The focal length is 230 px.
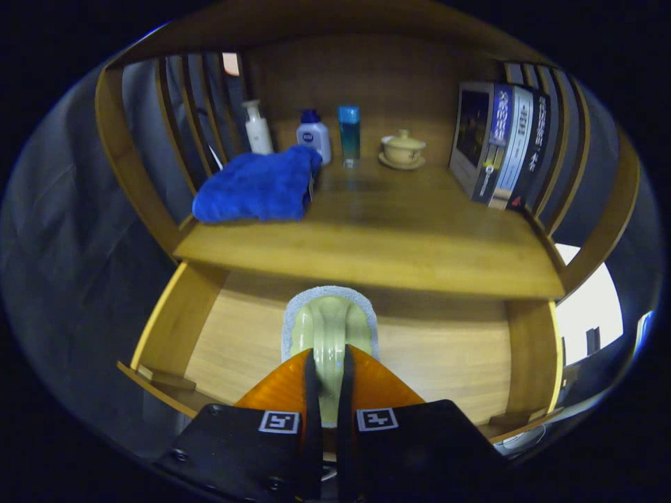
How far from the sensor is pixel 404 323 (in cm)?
29.5

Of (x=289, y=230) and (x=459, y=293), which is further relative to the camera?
(x=289, y=230)

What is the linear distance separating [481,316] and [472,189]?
230 mm

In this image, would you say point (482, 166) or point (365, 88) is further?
point (365, 88)

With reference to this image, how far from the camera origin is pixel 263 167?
33.0 cm

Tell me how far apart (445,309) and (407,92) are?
481 millimetres

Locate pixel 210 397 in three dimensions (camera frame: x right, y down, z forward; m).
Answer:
(-0.174, 0.235, 0.208)

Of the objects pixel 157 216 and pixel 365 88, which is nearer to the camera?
pixel 157 216

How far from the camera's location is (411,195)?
0.326m

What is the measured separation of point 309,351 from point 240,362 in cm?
20.6

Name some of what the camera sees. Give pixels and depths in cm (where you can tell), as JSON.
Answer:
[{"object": "clear blue bottle", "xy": [349, 133]}, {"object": "green-handled brush", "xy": [328, 327], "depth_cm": 14.5}, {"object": "worktop", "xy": [379, 244], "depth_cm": 24.8}, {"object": "open drawer", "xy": [183, 314], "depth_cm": 26.2}, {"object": "blue towel", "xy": [260, 187], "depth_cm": 28.6}, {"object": "blue-capped bottle", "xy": [314, 135], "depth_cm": 39.4}]

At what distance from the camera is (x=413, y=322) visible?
0.295 meters

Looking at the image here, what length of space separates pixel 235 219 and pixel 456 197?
0.351 metres

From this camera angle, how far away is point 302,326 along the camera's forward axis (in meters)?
0.151

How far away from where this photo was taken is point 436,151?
416mm

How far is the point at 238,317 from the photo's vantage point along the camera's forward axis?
31.6 centimetres

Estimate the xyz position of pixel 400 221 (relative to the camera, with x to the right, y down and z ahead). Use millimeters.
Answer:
(84, -45, 278)

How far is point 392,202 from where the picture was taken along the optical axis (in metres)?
0.313
